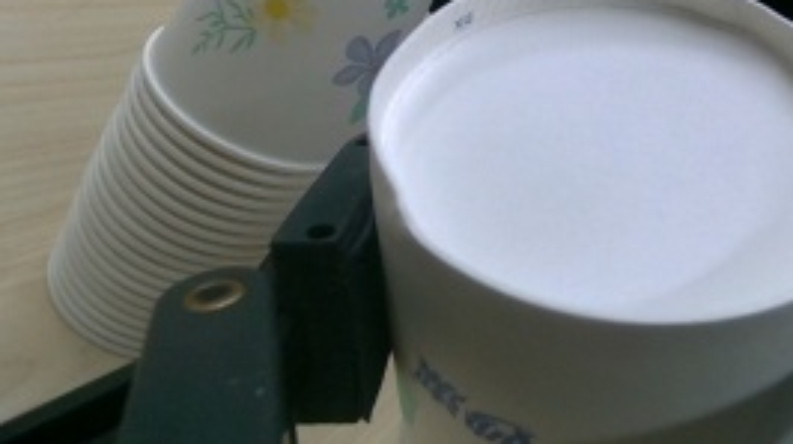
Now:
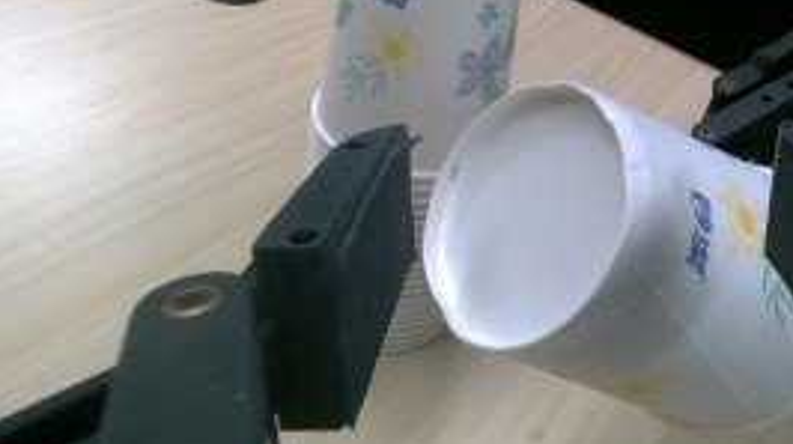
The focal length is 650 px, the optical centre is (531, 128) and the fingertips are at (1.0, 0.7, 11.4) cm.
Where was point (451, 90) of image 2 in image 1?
[328, 74]
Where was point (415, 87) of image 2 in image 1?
[288, 58]
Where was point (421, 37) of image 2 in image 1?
[315, 3]
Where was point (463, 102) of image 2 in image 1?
[337, 91]
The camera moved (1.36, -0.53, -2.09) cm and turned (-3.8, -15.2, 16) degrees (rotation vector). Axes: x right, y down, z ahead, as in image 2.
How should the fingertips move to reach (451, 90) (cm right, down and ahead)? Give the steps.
In image 1: (328, 74)
Lens distortion: small
Corrected for the turn = (328, 74) rotated by (3.8, 15.2, -16) degrees = (492, 67)
Parallax in x = 492 − 451 = 41 px
Pixels from centre = 492 − 531 = -39 px
Depth = (focal length × move right − pixels from centre × move ahead) ÷ parallax = (650 × 1.36 − (-39) × (-2.09)) ÷ 41 = (884 − 81.51) ÷ 41 = 802.49 ÷ 41 = 19.6 cm
Right of the camera = (x − centre x) × depth ÷ focal length = (451 − 531) × 19.6 ÷ 650 = -2.4 cm
Down from the camera = (y − centre y) × depth ÷ focal length = (90 − 128) × 19.6 ÷ 650 = -1.1 cm
From the fingertips = (right, down, depth) − fingertips = (-2.4, -1.1, 19.6) − (1.0, 0.7, 11.4) = (-3.4, -1.8, 8.2) cm
Would closing now pinch that exact spot? no
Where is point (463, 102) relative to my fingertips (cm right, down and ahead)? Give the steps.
In image 1: (337, 91)
Lens distortion: small
Corrected for the turn = (337, 91) rotated by (3.8, 15.2, -16) degrees = (504, 80)
Parallax in x = 504 − 463 = 41 px
Pixels from centre = 504 − 531 = -27 px
Depth = (focal length × move right − pixels from centre × move ahead) ÷ parallax = (650 × 1.36 − (-27) × (-2.09)) ÷ 41 = (884 − 56.43) ÷ 41 = 827.57 ÷ 41 = 20.2 cm
Right of the camera = (x − centre x) × depth ÷ focal length = (463 − 531) × 20.2 ÷ 650 = -2.1 cm
Down from the camera = (y − centre y) × depth ÷ focal length = (102 − 128) × 20.2 ÷ 650 = -0.8 cm
From the fingertips = (right, down, depth) − fingertips = (-2.1, -0.8, 20.2) − (1.0, 0.7, 11.4) = (-3.1, -1.5, 8.8) cm
Would closing now pinch that exact spot? no
